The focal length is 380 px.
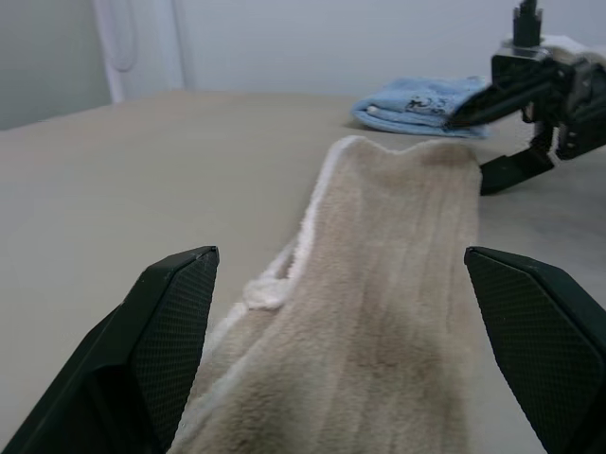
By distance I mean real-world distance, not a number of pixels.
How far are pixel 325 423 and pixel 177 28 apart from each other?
2.956 ft

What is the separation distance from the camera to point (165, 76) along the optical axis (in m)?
0.825

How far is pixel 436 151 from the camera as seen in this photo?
1.012 ft

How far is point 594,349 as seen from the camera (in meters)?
0.058

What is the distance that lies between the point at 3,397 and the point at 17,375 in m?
0.010

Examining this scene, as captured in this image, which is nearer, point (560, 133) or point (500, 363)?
point (500, 363)

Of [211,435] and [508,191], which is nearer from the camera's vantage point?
[211,435]

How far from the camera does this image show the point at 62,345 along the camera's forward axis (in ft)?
0.518

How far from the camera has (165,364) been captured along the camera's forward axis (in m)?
0.069

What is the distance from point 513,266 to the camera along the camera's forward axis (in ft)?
0.269

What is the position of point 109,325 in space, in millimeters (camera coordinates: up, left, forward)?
(-17, 33, 64)

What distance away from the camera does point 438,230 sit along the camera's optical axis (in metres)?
0.220

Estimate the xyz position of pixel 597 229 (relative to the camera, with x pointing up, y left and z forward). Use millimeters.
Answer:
(-1, -184, 230)

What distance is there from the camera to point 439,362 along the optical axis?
13.3 centimetres

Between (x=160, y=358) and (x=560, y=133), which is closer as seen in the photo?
(x=160, y=358)

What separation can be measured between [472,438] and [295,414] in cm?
5.3

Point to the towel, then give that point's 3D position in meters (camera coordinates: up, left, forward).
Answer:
[388,303], at (-0.033, -0.037, 0.163)

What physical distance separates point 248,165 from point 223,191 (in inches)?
2.34
